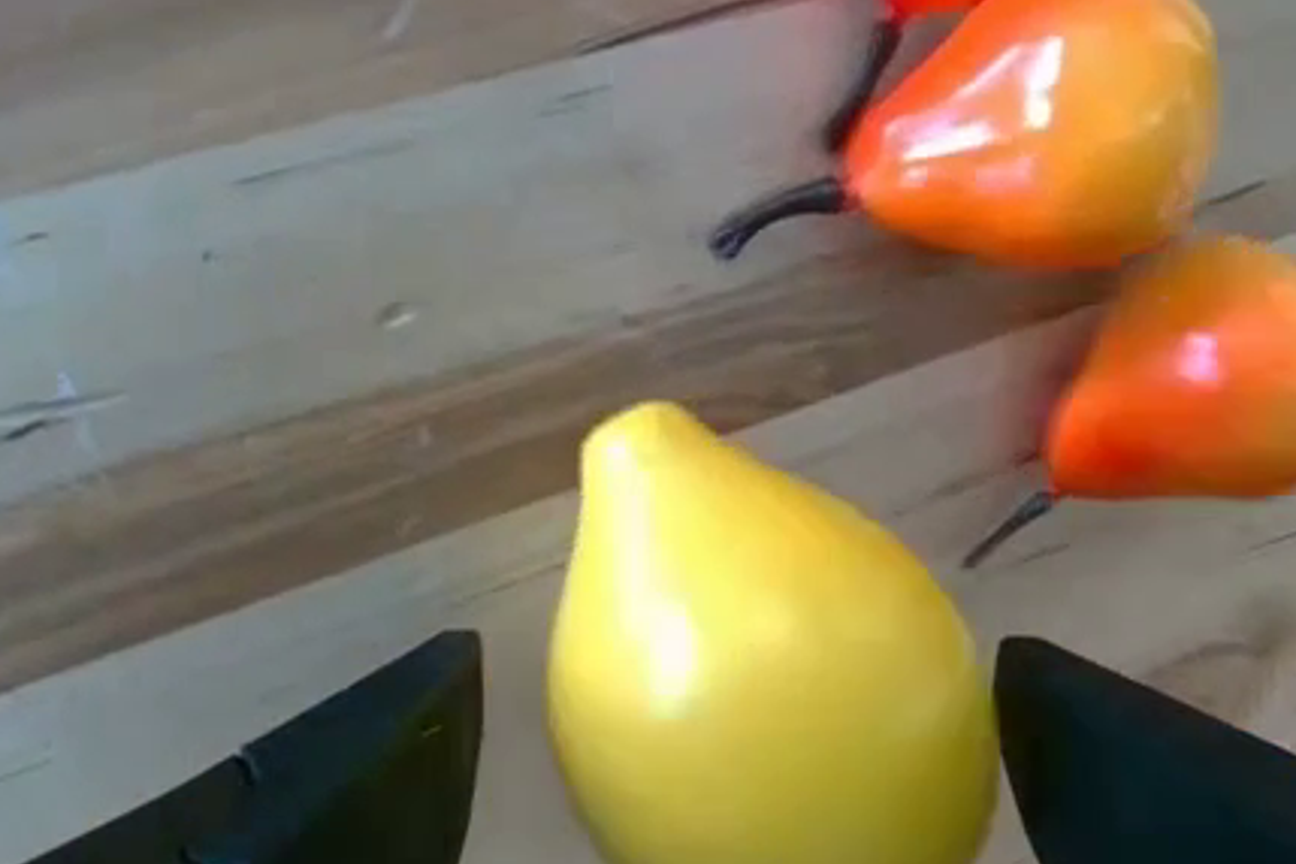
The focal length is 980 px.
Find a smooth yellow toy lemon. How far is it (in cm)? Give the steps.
Pixel: (768, 687)
Endpoints: (562, 601), (981, 841)
Apparent size = sqrt((981 - 562)**2 + (841 - 601)**2) = 483 px
Actual size ~ 4.5 cm
Distance = focal length * actual size / apparent size = 980 * 4.5 / 483 = 9.1 cm
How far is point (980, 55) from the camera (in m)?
0.097
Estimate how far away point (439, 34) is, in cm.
9.7
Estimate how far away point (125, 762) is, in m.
0.103
